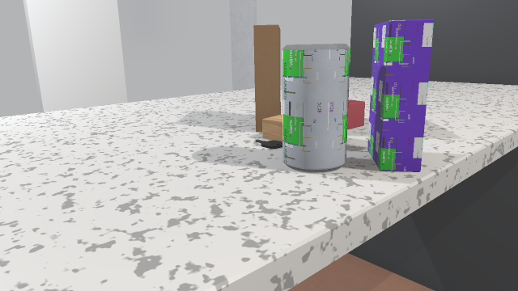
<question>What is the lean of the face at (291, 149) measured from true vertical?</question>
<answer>Approximately 0°.</answer>
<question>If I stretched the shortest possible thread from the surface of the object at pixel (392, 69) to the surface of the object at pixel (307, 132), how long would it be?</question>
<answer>Approximately 3 cm.</answer>
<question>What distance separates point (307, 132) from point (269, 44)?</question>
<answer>Approximately 21 cm.</answer>
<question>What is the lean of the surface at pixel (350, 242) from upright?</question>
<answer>Approximately 0°.</answer>
